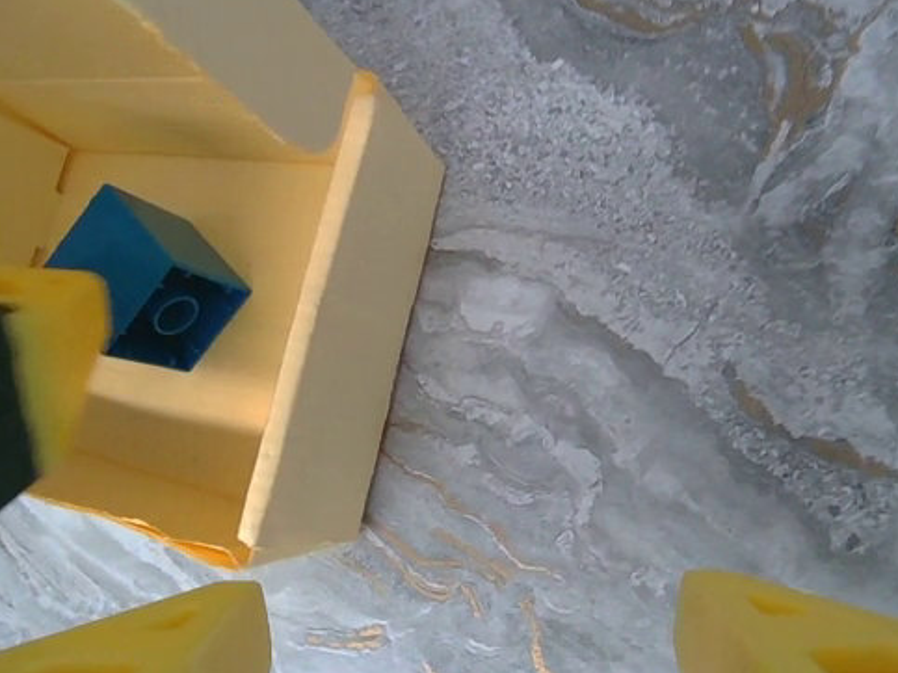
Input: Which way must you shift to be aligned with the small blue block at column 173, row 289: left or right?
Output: Left for the small blue block at column 173, row 289.
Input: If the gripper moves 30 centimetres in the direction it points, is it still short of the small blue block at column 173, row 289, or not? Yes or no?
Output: no
